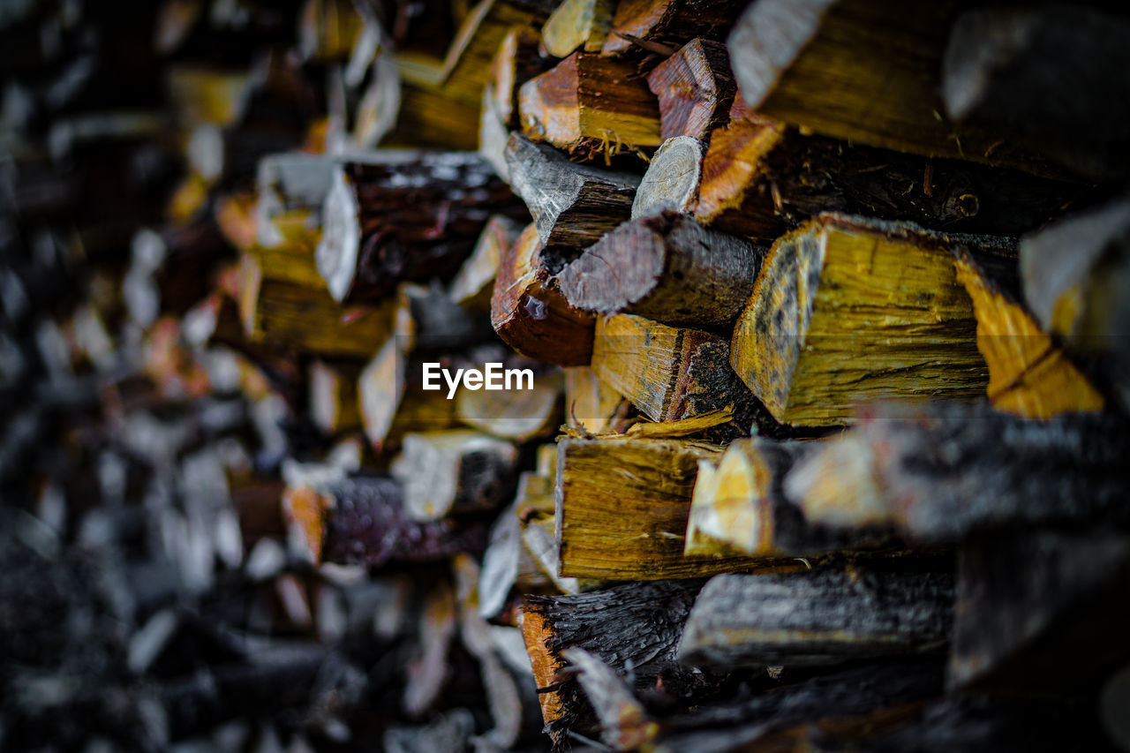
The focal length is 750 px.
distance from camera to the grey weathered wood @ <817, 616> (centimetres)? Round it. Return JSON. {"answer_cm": 56}
